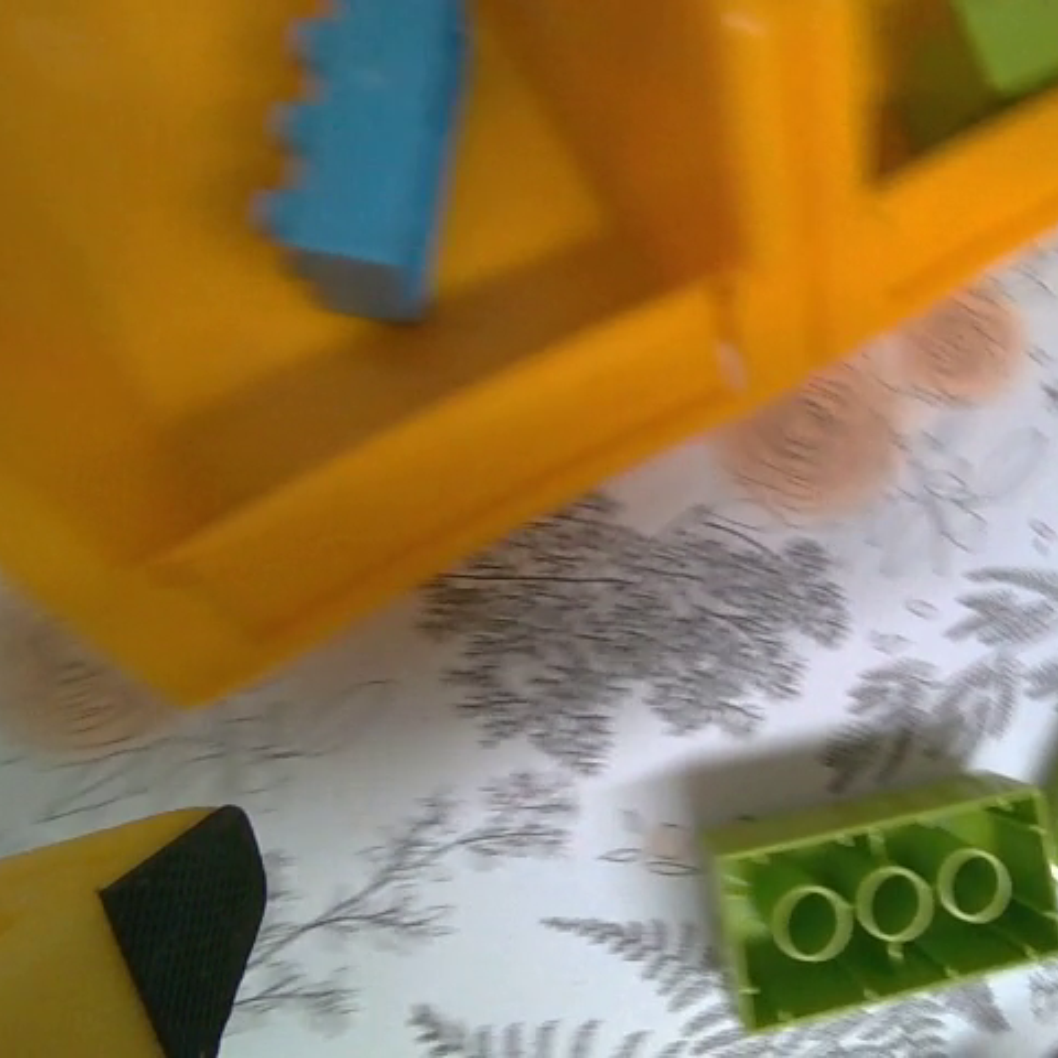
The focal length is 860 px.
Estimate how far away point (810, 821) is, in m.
0.165
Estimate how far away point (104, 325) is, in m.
0.163
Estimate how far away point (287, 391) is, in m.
0.167
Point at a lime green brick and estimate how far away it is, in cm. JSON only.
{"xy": [893, 893], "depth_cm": 15.9}
